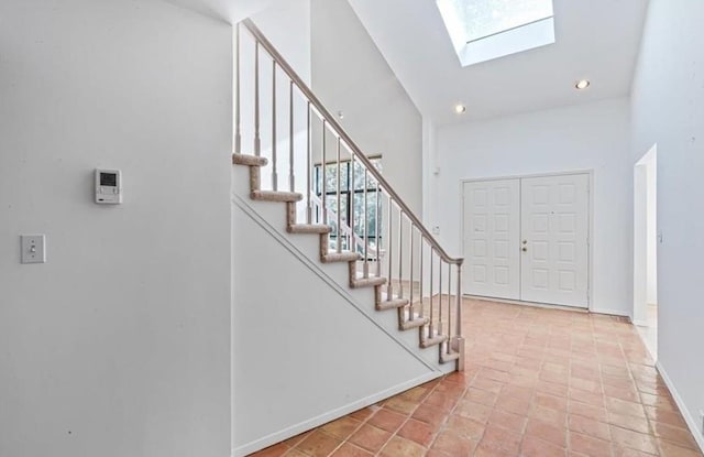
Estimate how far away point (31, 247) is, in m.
1.418
